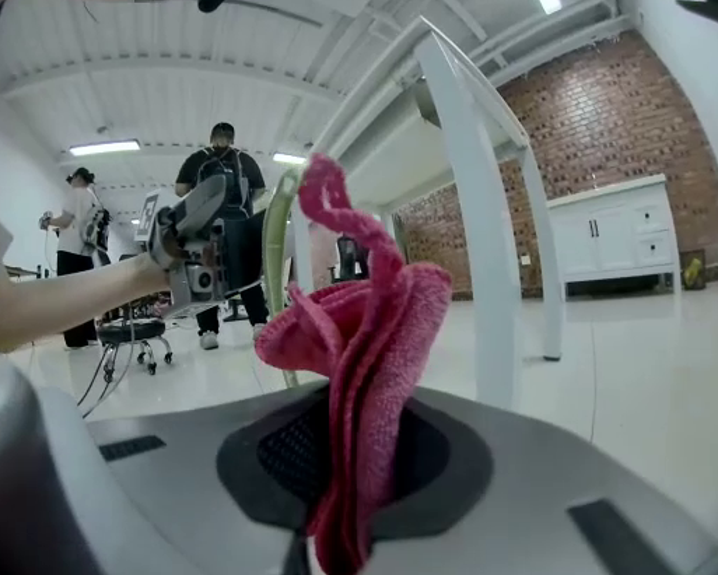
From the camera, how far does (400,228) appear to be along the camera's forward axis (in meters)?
2.783

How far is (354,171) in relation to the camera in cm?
55.9

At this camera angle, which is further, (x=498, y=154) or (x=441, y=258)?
(x=441, y=258)

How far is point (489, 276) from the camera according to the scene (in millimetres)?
241

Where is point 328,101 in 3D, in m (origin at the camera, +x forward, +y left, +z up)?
(2.141, 0.397, 2.398)

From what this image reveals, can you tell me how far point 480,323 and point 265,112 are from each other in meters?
3.583

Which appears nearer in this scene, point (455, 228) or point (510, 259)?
point (510, 259)

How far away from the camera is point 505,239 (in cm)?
22.2

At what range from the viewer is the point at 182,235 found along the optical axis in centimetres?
17.2

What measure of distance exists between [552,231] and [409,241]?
265.3 cm

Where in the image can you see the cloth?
(359, 339)

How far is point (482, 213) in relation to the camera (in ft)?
0.782

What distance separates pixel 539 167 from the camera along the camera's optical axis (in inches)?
59.89

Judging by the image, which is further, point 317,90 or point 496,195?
point 317,90

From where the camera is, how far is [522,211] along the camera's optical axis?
176.3 centimetres

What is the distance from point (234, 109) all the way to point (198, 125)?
674 mm

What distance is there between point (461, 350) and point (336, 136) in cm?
88.6

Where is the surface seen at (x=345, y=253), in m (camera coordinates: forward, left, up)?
(2.861, 0.192, 0.461)
